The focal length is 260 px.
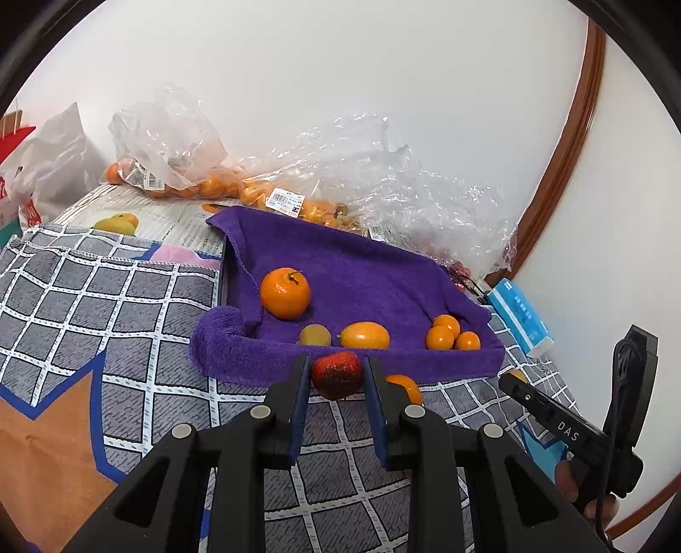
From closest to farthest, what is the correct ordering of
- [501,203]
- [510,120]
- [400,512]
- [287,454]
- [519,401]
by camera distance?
[287,454], [400,512], [519,401], [501,203], [510,120]

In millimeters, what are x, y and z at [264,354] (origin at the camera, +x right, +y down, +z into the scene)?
(-43, 35, 151)

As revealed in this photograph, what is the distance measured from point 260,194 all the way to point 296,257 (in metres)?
0.16

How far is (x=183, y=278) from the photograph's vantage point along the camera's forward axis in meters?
0.20

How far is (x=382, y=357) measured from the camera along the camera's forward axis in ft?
0.61

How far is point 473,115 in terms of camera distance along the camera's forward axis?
1.368 feet

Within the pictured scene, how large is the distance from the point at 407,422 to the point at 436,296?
341mm

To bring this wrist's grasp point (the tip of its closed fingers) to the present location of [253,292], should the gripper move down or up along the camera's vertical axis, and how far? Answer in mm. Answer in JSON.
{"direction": "up", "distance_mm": 38}

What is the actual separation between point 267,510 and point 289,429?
0.08 metres

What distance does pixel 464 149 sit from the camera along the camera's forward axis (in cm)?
46.9

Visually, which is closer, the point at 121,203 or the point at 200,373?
the point at 200,373

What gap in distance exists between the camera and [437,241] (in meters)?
0.44

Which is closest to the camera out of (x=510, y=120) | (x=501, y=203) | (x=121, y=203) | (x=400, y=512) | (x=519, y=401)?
(x=400, y=512)

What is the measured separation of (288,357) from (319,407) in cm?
4.6

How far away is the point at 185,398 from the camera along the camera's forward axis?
0.429 ft

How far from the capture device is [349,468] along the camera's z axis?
141 millimetres

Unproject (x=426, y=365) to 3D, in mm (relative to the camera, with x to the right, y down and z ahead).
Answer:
(79, 61, 215)

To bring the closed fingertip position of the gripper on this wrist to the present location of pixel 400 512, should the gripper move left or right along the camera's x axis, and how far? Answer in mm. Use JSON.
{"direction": "right", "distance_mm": 41}

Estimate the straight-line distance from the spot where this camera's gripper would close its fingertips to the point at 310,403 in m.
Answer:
0.06

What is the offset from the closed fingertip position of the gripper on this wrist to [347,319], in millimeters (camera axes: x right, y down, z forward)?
(11, -12, 127)

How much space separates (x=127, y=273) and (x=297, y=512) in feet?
0.74

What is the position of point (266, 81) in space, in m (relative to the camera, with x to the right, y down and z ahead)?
(-0.121, -0.372, 0.327)

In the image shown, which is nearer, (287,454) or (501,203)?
(287,454)

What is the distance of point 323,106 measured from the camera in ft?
1.24

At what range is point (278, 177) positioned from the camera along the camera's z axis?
0.38 meters

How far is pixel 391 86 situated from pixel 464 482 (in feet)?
1.90
